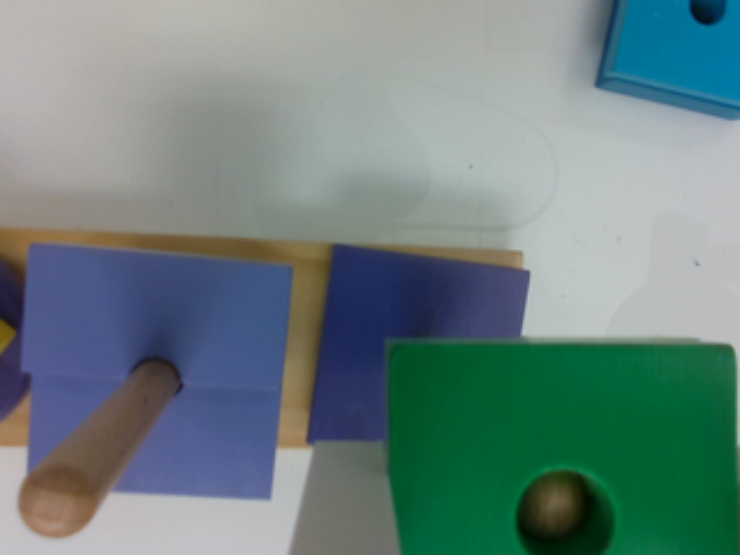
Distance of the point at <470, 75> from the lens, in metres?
0.31 m
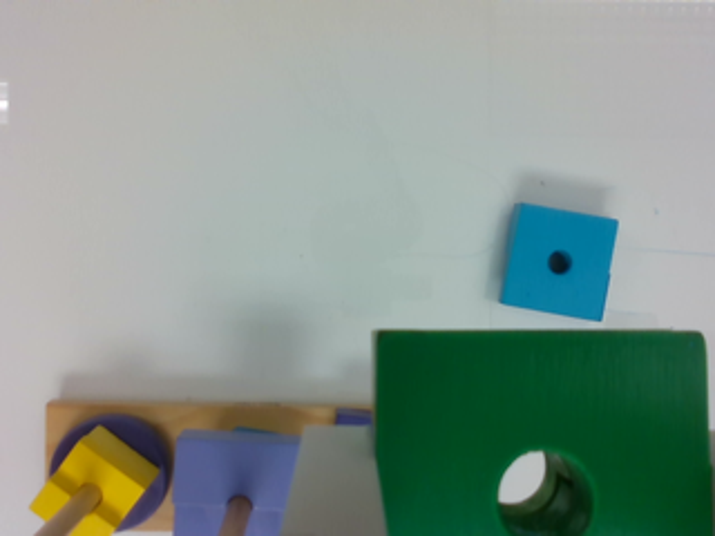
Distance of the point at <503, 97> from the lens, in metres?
0.49 m
